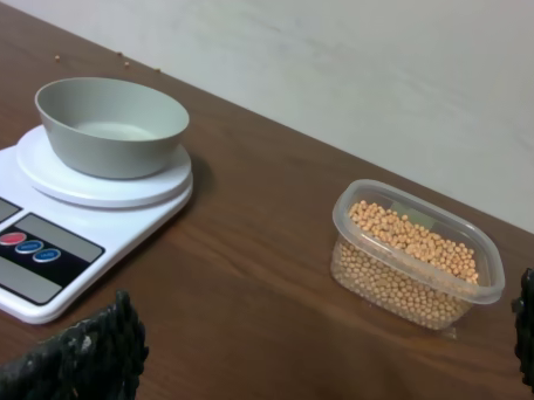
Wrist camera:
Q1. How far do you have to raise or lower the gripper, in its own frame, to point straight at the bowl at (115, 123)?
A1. The gripper's vertical error to the bowl at (115, 123), expressed in its own frame, is 27 mm down.

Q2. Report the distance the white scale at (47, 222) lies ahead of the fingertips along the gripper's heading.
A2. 169 mm forward.

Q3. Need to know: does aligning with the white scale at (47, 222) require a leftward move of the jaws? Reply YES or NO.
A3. YES

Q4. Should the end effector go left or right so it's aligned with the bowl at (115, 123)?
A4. For the bowl at (115, 123), it's left.

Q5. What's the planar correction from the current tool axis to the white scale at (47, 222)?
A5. Move the gripper 201 mm left and 68 mm down.

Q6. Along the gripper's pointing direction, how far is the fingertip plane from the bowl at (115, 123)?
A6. 296 mm.

